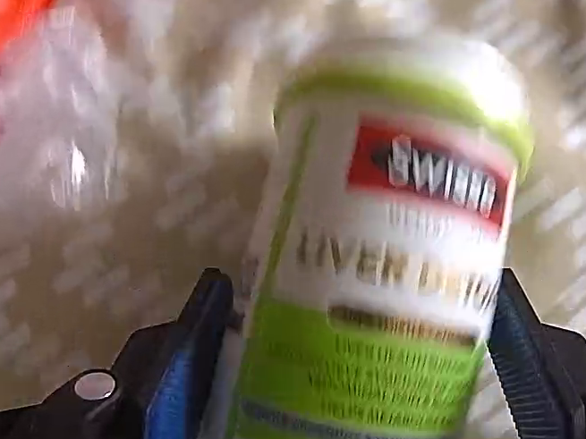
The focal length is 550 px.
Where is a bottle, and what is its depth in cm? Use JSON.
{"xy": [388, 282], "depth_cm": 8.4}
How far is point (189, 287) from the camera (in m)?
0.13
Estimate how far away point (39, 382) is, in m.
0.12
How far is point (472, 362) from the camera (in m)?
0.09
